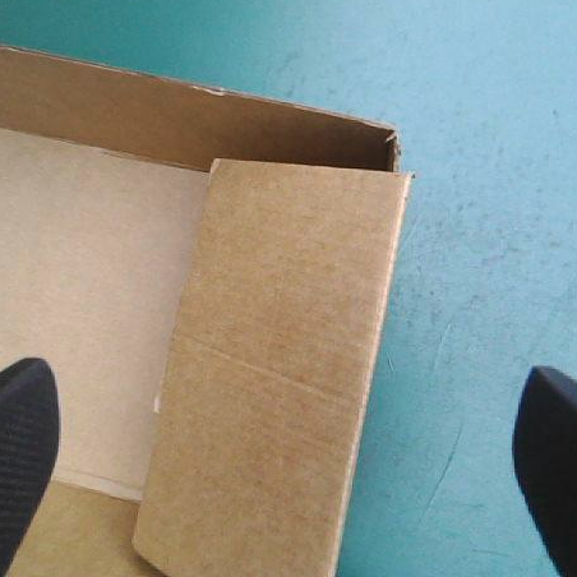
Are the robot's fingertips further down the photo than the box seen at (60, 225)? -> yes
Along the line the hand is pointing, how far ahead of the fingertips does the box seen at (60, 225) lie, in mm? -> 233 mm
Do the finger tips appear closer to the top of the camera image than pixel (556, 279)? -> no
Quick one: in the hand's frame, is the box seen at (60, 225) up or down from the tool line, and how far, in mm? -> 45 mm down
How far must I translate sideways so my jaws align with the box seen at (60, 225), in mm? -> 127 mm to the left
